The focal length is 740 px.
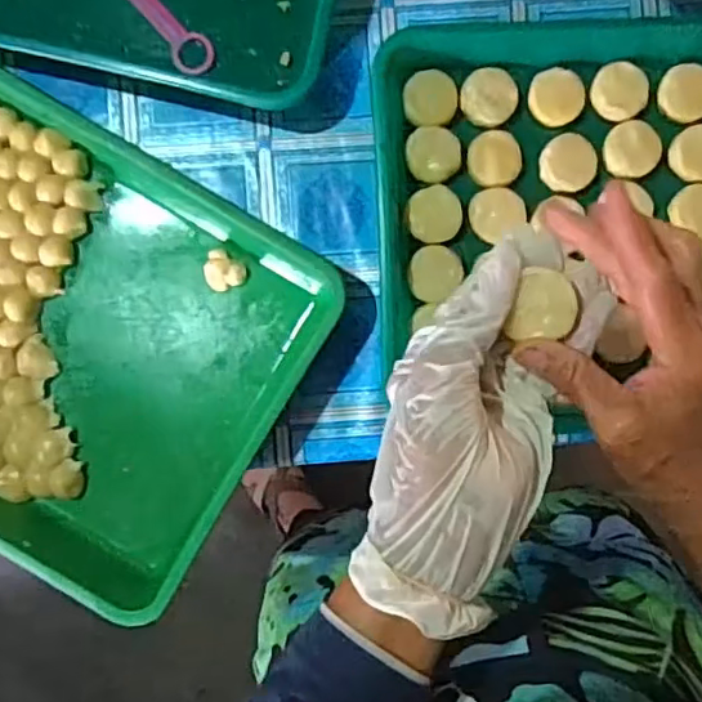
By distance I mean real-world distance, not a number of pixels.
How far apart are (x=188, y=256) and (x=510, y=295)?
0.894ft

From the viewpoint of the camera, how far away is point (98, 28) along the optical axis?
1.767ft

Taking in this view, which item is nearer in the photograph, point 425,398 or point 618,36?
point 425,398

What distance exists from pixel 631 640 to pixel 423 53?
40.3 cm

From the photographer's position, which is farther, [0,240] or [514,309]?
[0,240]

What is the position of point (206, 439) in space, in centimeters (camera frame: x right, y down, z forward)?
(-10.2, 6.3, 54.2)

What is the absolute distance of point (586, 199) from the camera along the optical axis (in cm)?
51.6

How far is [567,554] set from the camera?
1.864 feet

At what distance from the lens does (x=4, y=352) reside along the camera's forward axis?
543 millimetres

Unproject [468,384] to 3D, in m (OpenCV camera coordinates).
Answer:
(0.054, 0.015, 0.338)

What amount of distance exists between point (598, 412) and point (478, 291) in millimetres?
80

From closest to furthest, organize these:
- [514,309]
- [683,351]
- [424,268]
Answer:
[683,351], [514,309], [424,268]

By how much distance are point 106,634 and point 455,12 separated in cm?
124.2

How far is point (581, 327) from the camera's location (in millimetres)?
364

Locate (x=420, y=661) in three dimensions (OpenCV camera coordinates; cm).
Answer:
(3.1, 13.6, 32.8)

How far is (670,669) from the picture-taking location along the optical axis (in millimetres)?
410

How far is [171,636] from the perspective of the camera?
55.20 inches

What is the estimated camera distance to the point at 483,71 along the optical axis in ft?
1.654

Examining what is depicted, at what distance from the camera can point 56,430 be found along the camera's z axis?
54.7 cm

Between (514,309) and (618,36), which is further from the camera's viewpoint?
(618,36)

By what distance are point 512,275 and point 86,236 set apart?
1.083ft

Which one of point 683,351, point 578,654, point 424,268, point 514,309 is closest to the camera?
point 683,351

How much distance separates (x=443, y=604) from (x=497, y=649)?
4.45 inches
